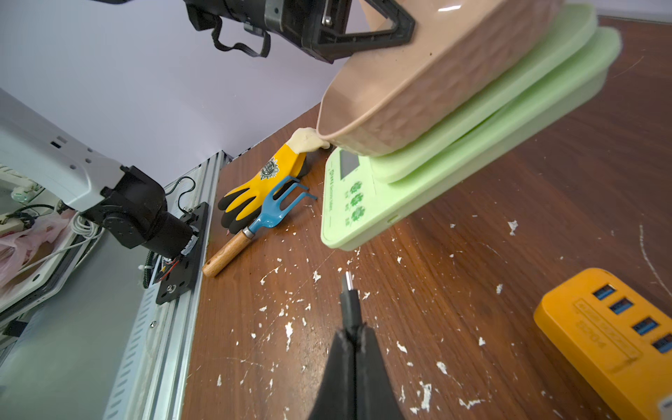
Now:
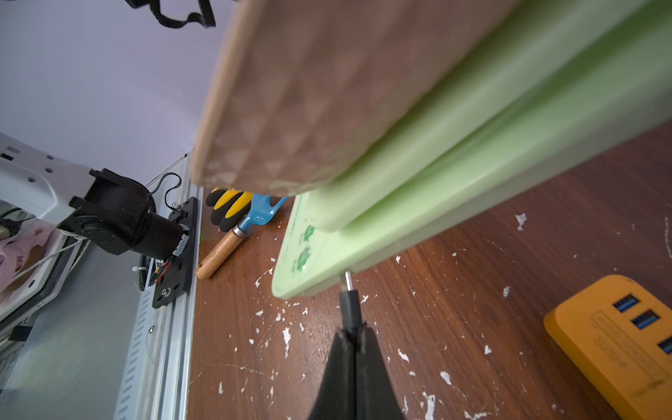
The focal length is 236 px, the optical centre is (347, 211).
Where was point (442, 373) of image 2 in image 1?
[438, 363]
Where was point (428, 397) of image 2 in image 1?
[425, 386]
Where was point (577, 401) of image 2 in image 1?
[565, 387]
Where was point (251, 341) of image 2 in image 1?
[253, 335]
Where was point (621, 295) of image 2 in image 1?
[599, 285]
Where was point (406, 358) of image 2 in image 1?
[405, 350]
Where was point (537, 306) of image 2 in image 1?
[528, 302]
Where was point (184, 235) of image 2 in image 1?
[193, 236]
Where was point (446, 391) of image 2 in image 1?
[441, 380]
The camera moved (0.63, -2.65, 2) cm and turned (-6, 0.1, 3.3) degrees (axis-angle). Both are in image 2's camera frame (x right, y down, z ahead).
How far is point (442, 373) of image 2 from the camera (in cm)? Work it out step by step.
Same point in image 1: (438, 363)
Lens distortion: small, but non-square pixels can throw off triangulation
Depth ≈ 18.1 cm
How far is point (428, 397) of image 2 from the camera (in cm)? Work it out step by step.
Same point in image 1: (425, 386)
Lens distortion: small, but non-square pixels can throw off triangulation
Depth ≈ 17.8 cm
